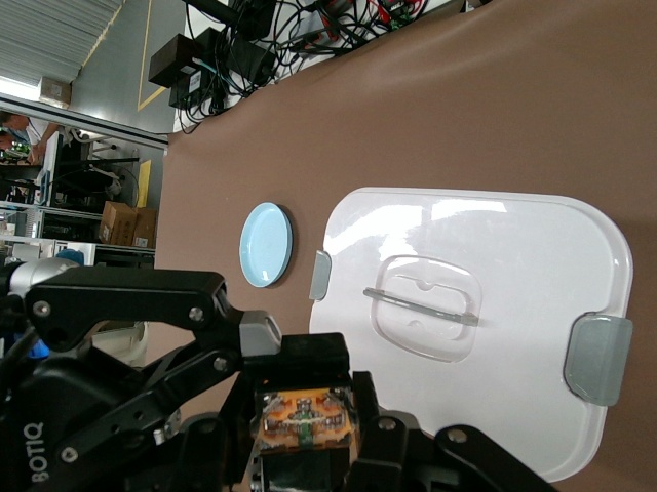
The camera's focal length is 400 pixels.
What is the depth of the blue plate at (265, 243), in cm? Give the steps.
True span ≈ 18.4 cm
Opposite edges: (258, 286), (272, 203)
Span in the image = √((272 - 258)² + (286 - 203)²) = 84 px
Depth = focal length × true span / span in the image = 400 × 18.4 / 84 = 87.6 cm
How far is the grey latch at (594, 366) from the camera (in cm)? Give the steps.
True span ≈ 6.3 cm
Opposite edges: (588, 401), (605, 315)
Span in the image = √((605 - 588)² + (401 - 315)²) = 88 px
Depth = focal length × true span / span in the image = 400 × 6.3 / 88 = 28.6 cm
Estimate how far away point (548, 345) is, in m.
0.31
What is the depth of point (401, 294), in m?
0.42
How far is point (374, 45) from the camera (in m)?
0.70
